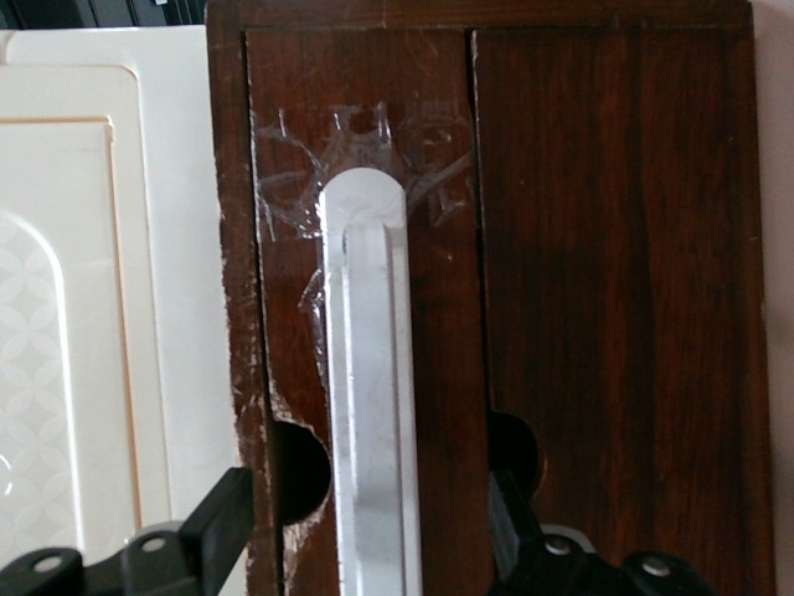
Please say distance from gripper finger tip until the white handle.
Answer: I'd put it at 2.2 centimeters.
